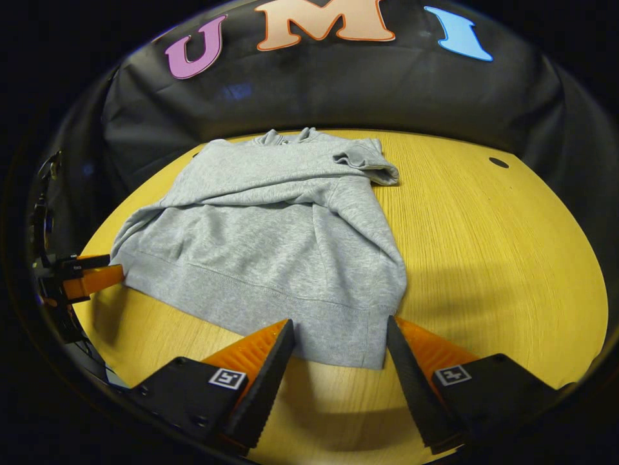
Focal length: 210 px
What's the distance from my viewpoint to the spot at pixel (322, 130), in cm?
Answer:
49.4 cm.
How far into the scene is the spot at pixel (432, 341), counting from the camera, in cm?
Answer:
8.8 cm.
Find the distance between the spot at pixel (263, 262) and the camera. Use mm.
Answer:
192 mm.
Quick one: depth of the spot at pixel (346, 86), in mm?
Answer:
405 mm.
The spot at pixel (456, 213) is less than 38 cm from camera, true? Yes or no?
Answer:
Yes.
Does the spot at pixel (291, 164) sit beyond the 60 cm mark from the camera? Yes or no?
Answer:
No.
